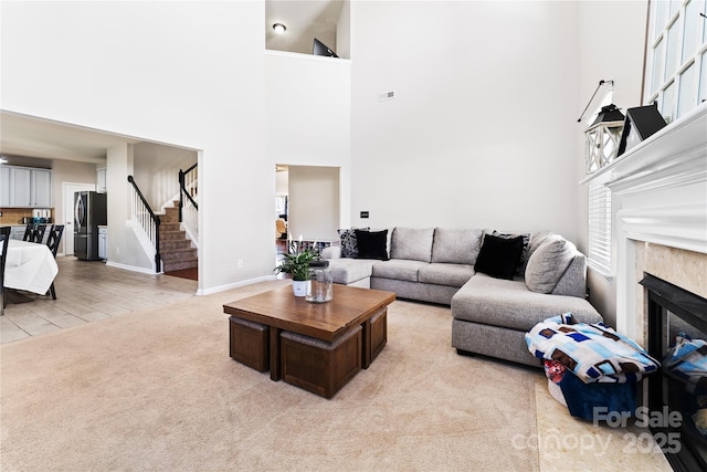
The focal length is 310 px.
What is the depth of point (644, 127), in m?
1.453
